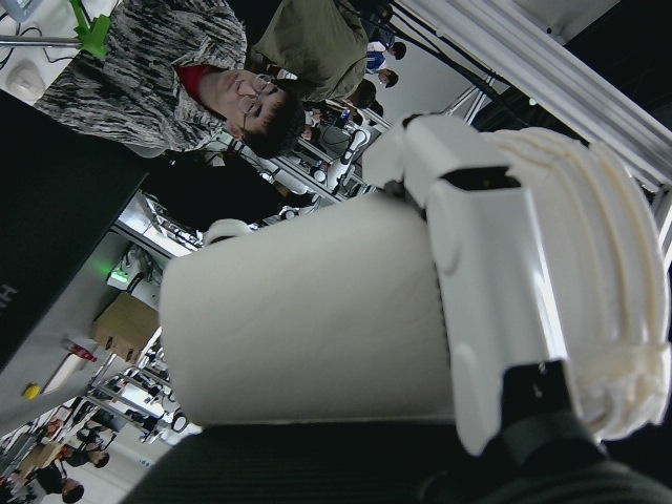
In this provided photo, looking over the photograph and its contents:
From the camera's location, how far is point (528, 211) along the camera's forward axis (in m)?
0.085

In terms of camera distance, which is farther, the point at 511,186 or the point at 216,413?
the point at 216,413

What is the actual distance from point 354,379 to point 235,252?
46mm

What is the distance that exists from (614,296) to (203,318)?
0.093 meters

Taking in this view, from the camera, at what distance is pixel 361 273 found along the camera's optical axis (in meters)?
0.109

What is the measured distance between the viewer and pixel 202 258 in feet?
0.436

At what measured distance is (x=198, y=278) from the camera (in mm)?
127

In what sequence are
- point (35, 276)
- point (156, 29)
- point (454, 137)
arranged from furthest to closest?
1. point (156, 29)
2. point (35, 276)
3. point (454, 137)

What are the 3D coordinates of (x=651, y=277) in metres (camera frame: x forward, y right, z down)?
(0.100, 0.065, 0.005)

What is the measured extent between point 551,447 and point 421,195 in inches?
2.01

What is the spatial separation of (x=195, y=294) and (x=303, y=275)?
0.031 metres

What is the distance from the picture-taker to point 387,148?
11.7 centimetres

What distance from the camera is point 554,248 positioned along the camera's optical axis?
0.103 meters

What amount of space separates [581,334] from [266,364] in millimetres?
69

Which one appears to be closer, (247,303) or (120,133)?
(247,303)

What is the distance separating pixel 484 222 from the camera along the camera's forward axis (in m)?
0.083

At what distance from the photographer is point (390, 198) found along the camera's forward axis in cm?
11.9

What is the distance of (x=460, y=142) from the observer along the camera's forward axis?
3.81 inches

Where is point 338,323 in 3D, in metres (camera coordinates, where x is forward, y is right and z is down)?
(0.109, 0.000, 0.015)

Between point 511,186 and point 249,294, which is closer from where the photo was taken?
point 511,186

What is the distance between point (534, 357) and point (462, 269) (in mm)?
18

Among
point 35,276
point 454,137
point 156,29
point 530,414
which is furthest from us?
point 156,29

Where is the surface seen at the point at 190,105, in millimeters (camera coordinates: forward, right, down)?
(1187, -358, -366)
